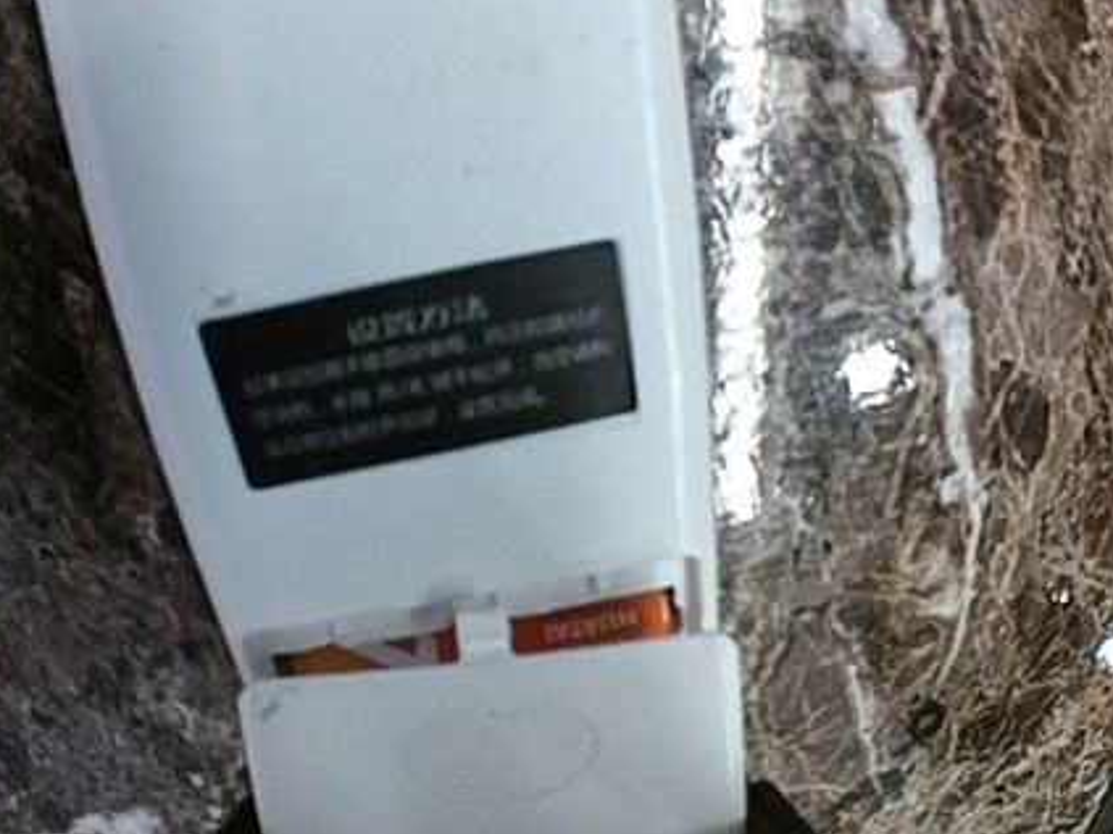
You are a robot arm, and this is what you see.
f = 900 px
**What depth does the camera see the dark label at, in millimetres? A rough figure will do. Format: JSON**
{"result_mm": 79}

**Sanity check: how long is the dark label really, in millimetres? A rough figure will do. Format: JSON**
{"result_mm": 36}

